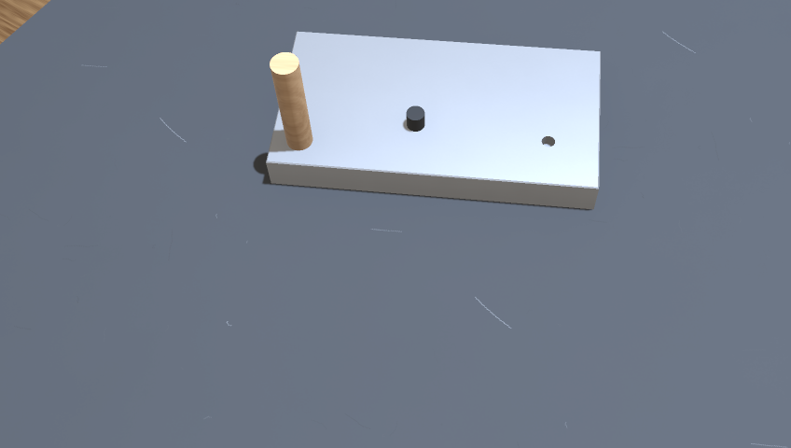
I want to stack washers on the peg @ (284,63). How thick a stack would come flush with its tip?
2 in
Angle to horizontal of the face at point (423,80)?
0 degrees
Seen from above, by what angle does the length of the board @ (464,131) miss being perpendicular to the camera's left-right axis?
80 degrees
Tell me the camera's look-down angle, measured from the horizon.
58 degrees
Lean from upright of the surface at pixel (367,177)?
0 degrees
